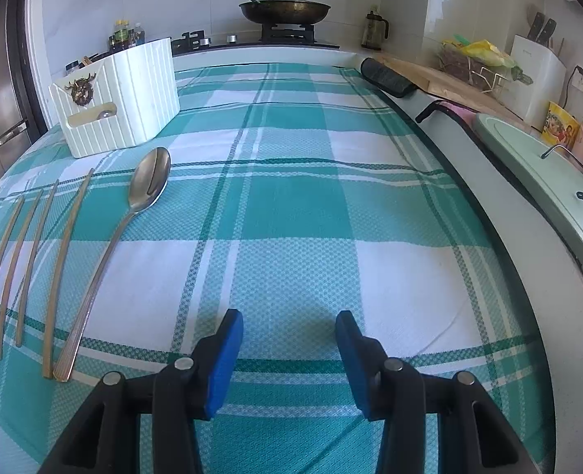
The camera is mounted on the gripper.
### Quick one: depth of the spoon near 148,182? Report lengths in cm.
17.8 cm

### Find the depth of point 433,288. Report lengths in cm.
13.5 cm

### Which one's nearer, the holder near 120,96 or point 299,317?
point 299,317

